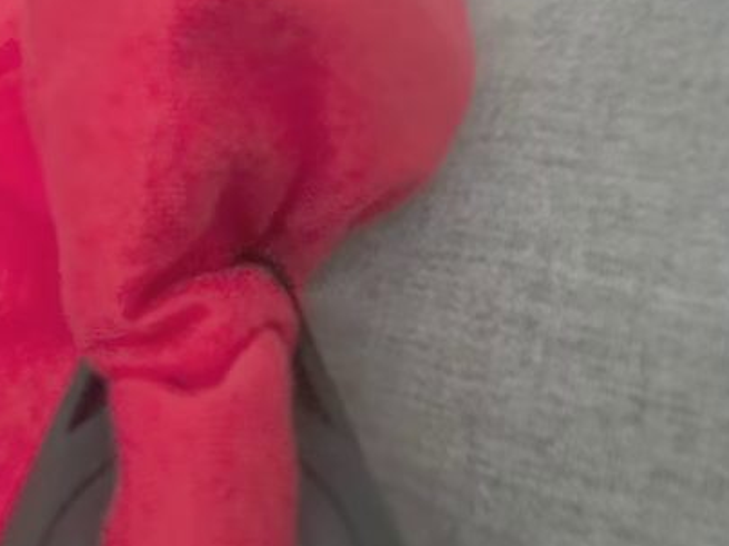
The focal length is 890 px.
the point at 505,458 distance from the point at 673,270 (centimeters) ... 2.4
the point at 673,270 depth value (centimeters) ... 9.1
the point at 539,120 camera depth (centimeters) ... 9.8
viewer distance to the point at 563,306 (centimeters) ... 9.2
spatial distance the point at 686,169 to the point at 563,306 (centimeters) ... 1.8
the point at 478,492 depth from viewpoint (centimeters) ... 8.9
